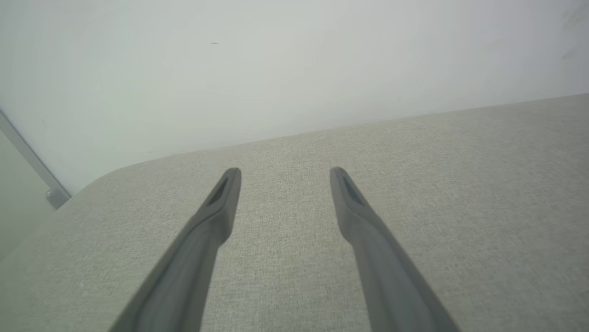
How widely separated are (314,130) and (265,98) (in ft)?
0.49

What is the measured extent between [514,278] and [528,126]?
0.26 meters

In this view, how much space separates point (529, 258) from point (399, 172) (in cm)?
12.9

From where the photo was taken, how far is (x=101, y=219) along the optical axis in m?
0.28

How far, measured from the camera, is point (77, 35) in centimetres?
47.1

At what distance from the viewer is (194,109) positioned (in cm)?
56.7

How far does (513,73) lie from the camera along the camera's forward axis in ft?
1.76

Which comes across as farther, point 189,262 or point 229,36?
point 229,36

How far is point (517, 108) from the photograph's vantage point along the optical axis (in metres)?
0.35

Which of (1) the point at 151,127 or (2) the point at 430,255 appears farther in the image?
(1) the point at 151,127

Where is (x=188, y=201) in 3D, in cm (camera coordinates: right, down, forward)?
(-13.2, 5.4, 28.0)

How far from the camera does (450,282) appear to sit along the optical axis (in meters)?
0.15

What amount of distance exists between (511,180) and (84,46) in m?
0.79

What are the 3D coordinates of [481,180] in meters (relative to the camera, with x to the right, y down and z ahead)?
(0.192, 0.023, 0.224)

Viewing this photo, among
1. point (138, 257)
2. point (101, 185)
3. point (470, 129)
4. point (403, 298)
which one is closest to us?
point (403, 298)

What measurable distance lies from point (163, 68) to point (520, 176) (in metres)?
0.65

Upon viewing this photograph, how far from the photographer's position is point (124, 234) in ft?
0.82

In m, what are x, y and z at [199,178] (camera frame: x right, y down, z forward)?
(-0.138, 0.029, 0.326)

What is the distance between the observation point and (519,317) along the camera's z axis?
0.13 metres

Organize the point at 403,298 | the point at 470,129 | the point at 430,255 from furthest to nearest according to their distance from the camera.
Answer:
the point at 470,129 → the point at 430,255 → the point at 403,298

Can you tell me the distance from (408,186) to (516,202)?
0.09 metres

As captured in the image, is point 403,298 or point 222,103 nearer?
point 403,298

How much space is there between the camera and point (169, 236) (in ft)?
0.77
